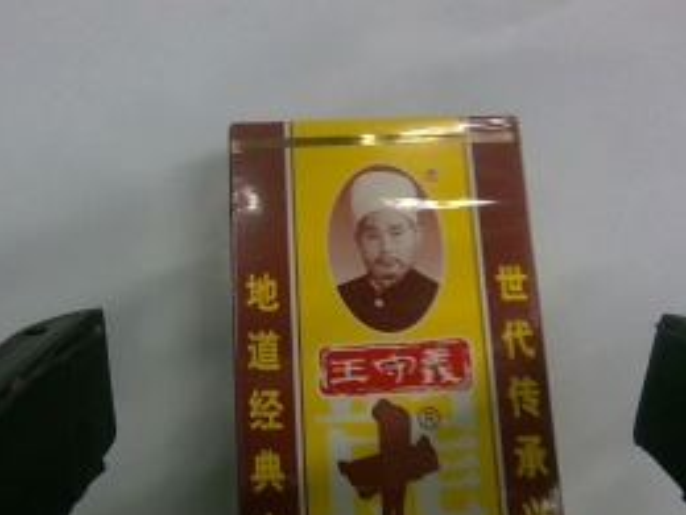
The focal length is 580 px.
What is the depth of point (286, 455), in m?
0.103
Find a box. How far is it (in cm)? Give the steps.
Location: (402, 505)
Edges: (235, 383), (543, 373)
Size in the image = √((543 - 235)² + (383 - 373)²) = 308 px
Real size ≈ 5.8 cm
Distance = focal length × real size / size in the image = 580 × 5.8 / 308 = 10.9 cm
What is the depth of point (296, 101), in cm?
14.2
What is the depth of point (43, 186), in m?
0.136
